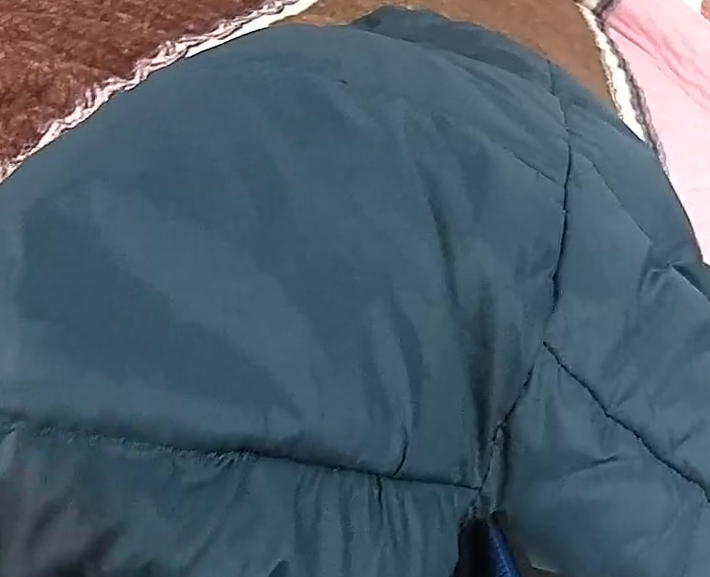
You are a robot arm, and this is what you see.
Prompt: Which lies at the greater depth: the point at (466,526) or the striped fleece blanket at (24,78)?
Response: I'd go with the striped fleece blanket at (24,78).

Prompt: The teal jacket at (285,283) and the point at (35,172): distance? Roughly is fine.
Response: Around 2 inches.

Prompt: How far back from the lens is the point at (642,456)? Roughly is fine.
Response: I'd estimate 5 inches.

Prompt: What's the range from the camera to the teal jacket at (285,283)? Roughly is fine.
Response: That's 4 inches.

